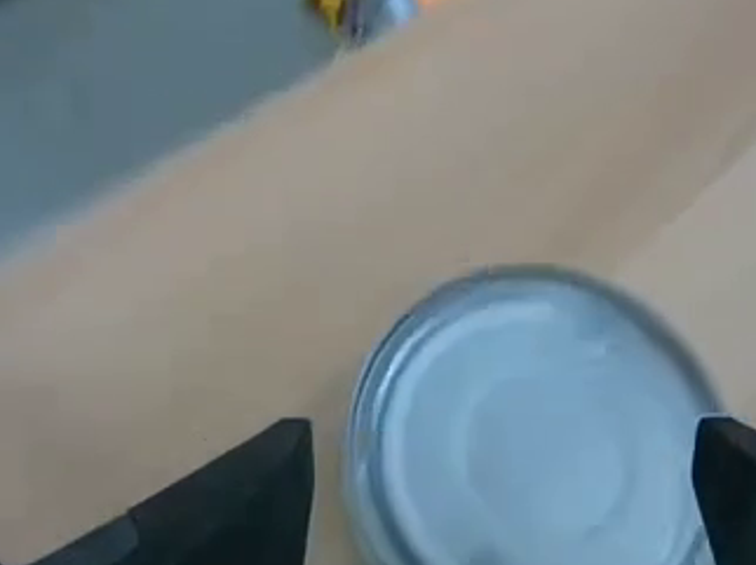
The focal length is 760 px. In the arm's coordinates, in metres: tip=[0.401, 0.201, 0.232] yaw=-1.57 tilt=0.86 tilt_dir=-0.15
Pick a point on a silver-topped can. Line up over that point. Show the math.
Silver-topped can: at (531, 463)
Going straight down, the gripper lands at: (434, 543)
Offset right in the image ≈ 0.023 m
Offset up in the image ≈ 0.020 m
Image right, in the arm's axes = (cos(yaw), sin(yaw)) = (cos(-1.57), sin(-1.57)) = (0.001, -1.000)
Image up, in the arm's axes = (-sin(yaw), cos(yaw)) = (1.000, 0.001)
Move = offset right · image right + offset up · image up = 0.023 · (0.001, -1.000) + 0.020 · (1.000, 0.001) = (0.020, -0.023) m
Goal = tip + move = (0.401, 0.201) + (0.020, -0.023) = (0.421, 0.178) m
Distance to move = √(0.020² + (-0.023)²) = 0.030 m
Already lined up (within 0.02 m)? 0.030 ≥ 0.02, so no
